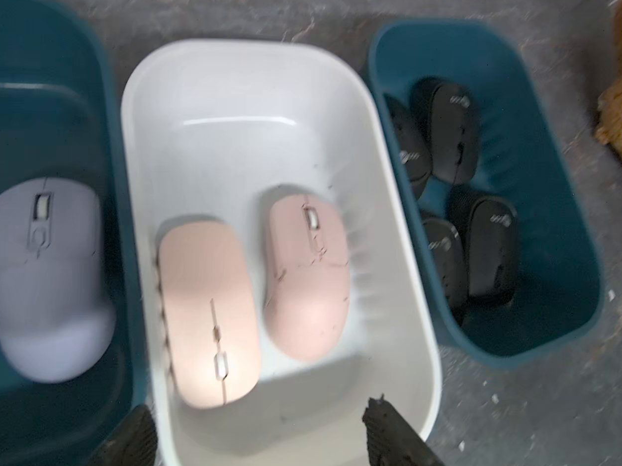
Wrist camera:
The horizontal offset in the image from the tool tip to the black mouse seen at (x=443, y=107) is 0.16 metres right.
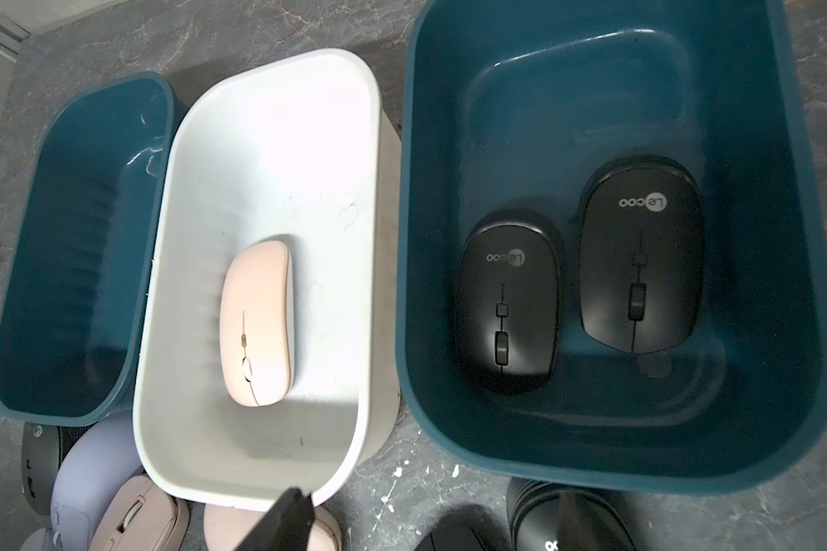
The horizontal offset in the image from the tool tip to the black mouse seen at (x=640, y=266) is 0.10 metres right.
